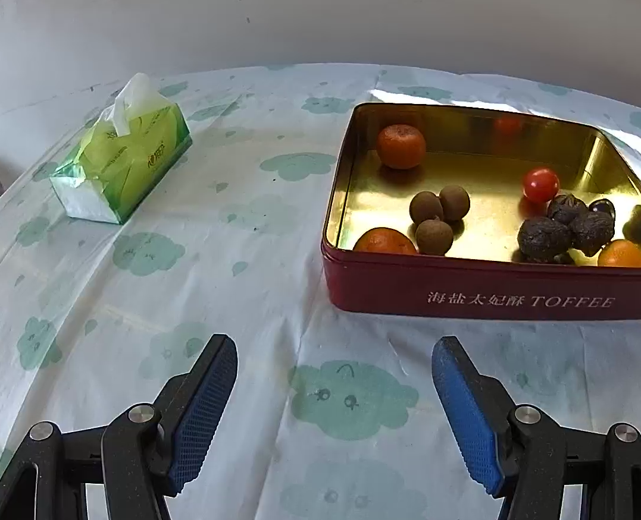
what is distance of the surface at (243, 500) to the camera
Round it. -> 0.15 metres.
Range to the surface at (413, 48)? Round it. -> 0.55 metres.
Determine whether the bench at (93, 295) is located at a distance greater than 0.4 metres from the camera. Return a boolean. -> False
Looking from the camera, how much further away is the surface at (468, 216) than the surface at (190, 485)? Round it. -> 0.11 metres.
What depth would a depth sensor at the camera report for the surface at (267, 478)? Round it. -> 0.16 metres.
